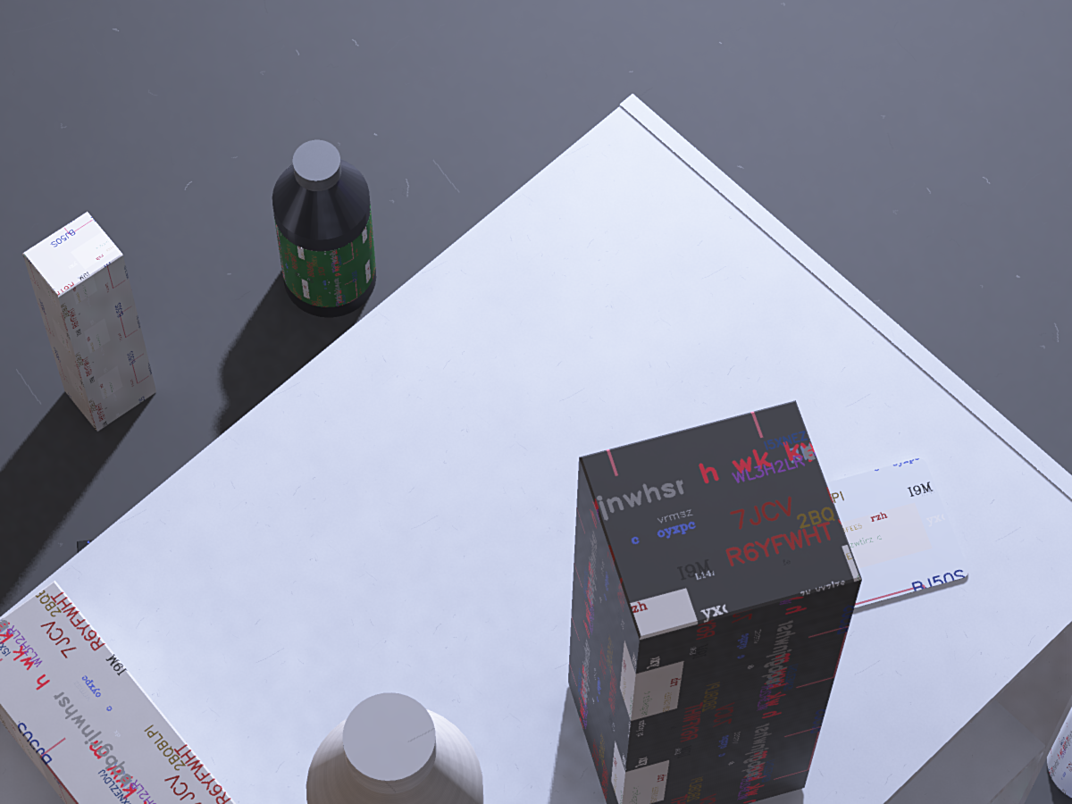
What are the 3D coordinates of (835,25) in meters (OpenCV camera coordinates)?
(0.212, -0.266, 2.048)

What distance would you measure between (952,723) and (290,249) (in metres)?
0.855

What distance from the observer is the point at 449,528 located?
1.146 meters

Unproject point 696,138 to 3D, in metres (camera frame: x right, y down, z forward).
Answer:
(0.111, -0.182, 2.006)

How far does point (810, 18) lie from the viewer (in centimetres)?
205.1

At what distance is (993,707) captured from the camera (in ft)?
4.418

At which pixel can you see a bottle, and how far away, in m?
[324, 231], 1.844 m

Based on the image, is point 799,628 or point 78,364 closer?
point 799,628

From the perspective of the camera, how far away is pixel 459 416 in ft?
3.831

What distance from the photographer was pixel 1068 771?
1762mm

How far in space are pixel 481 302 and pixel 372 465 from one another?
0.086 meters

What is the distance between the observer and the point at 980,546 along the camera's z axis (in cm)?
114.4

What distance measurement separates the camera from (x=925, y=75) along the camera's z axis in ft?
6.661

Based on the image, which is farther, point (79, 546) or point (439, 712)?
point (79, 546)

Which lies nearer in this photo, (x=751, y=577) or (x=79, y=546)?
(x=751, y=577)

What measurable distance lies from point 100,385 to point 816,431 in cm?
79.3

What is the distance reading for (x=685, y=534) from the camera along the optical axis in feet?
3.027

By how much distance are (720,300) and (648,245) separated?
39 millimetres
